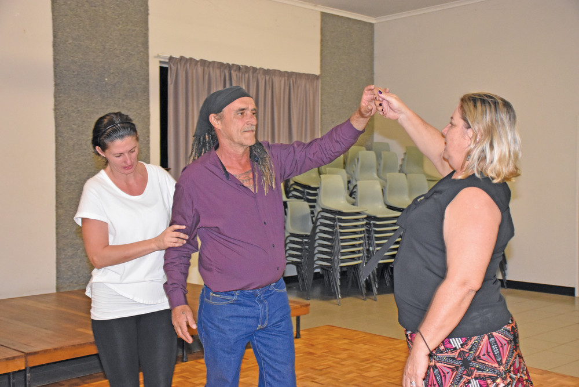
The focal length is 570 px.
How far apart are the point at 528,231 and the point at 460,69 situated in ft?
8.05

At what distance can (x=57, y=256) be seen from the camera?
5762 millimetres

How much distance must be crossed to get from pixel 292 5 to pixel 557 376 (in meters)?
5.85

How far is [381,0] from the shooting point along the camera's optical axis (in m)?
8.08

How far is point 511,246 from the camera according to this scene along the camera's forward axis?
7617 mm

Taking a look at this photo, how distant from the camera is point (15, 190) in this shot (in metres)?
5.49

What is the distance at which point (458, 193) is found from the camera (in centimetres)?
167

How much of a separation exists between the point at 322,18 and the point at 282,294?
22.5 ft

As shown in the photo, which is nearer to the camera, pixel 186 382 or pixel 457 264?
pixel 457 264

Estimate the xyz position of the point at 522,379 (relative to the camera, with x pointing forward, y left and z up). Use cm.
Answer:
(174, -71, -56)

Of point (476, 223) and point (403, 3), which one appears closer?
point (476, 223)

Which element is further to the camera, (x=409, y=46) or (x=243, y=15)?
(x=409, y=46)

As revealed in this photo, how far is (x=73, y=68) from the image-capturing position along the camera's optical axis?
230 inches

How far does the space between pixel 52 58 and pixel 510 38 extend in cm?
566

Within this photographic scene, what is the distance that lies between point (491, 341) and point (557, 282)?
6184mm

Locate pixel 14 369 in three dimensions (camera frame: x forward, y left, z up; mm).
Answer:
(3248, 1552, -995)

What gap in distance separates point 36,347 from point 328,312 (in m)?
3.24

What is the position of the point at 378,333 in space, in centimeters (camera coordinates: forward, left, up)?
(516, -80, -126)

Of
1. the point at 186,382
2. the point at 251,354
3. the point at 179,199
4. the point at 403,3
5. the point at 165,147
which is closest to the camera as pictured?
the point at 179,199

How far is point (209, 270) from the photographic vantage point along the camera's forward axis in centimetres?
221

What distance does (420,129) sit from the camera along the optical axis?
2244 mm

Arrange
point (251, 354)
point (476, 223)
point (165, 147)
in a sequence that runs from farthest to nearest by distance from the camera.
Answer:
point (165, 147)
point (251, 354)
point (476, 223)

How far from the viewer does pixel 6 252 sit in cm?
543
